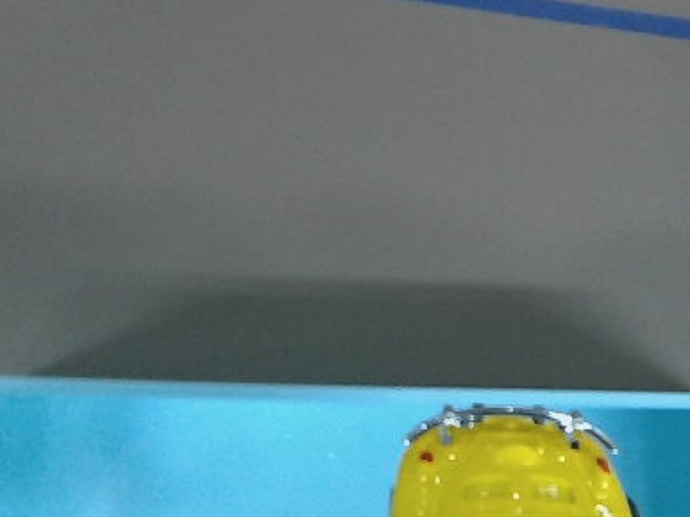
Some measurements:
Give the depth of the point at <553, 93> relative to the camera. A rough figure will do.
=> I'd estimate 36 cm.
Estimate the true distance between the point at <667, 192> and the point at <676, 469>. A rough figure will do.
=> 12 cm
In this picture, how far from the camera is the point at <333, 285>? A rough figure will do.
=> I'd estimate 35 cm.
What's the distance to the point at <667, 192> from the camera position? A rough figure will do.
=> Close to 35 cm.
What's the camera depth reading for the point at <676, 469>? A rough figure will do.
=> Roughly 34 cm.
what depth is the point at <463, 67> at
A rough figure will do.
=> 36 cm from the camera.
